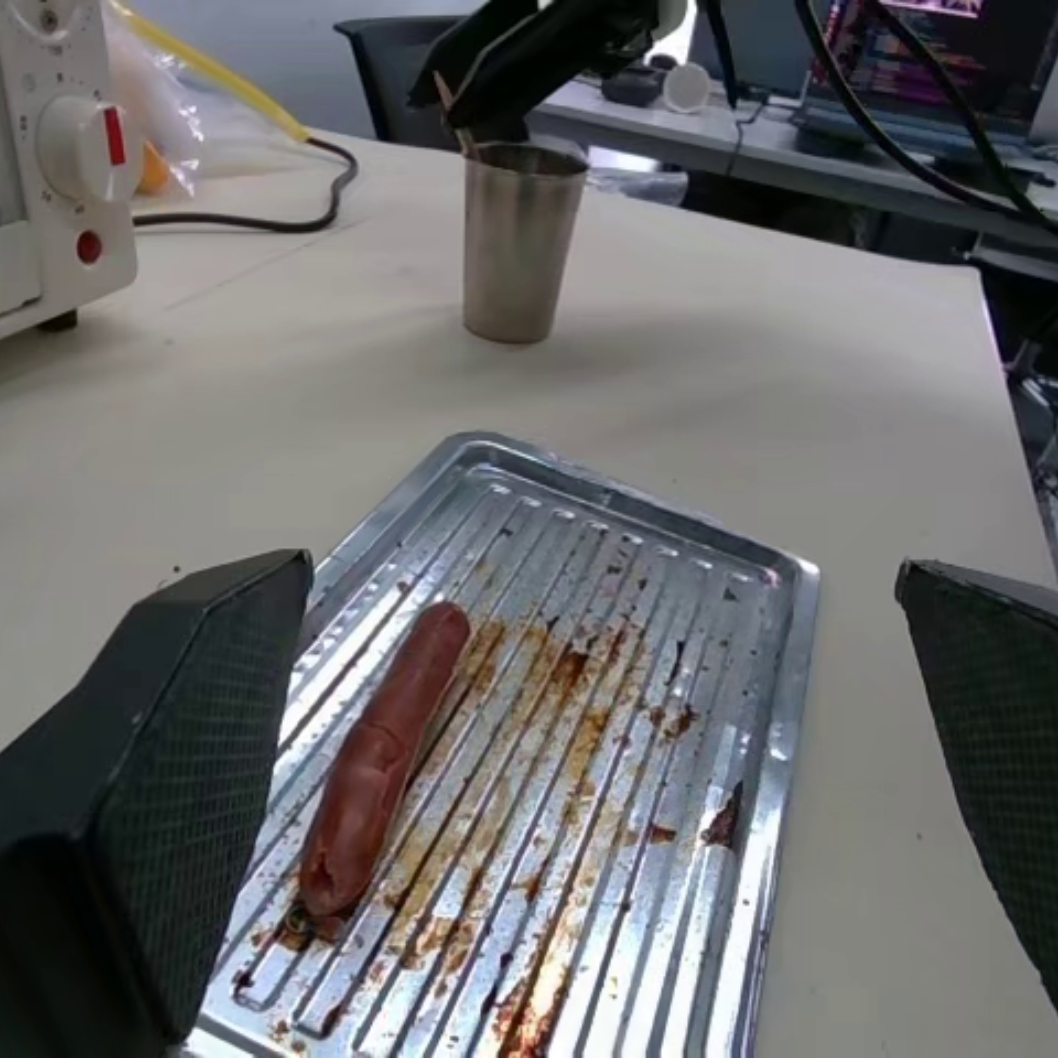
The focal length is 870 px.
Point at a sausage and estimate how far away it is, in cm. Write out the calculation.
Location: (382, 750)
Opposite edges: (340, 750), (410, 778)
Size in the image = sqrt((410 - 340)^2 + (778 - 750)^2) = 75 px
Real size ≈ 1.8 cm
Distance = focal length * real size / size in the image = 870 * 1.8 / 75 = 20.9 cm
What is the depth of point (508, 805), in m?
0.212
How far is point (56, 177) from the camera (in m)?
0.336
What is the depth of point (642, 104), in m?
1.398
